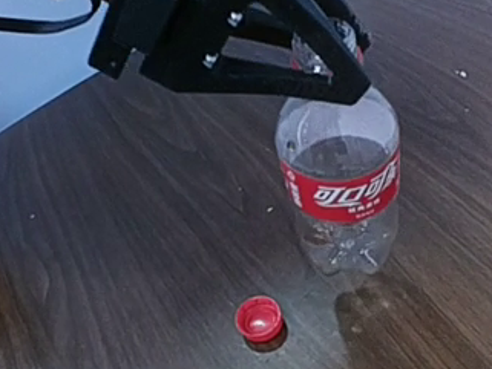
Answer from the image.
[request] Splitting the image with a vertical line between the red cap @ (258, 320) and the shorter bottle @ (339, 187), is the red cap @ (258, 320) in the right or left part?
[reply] left
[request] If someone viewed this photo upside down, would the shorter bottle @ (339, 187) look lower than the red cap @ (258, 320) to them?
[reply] yes
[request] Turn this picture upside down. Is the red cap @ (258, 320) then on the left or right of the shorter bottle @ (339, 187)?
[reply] right
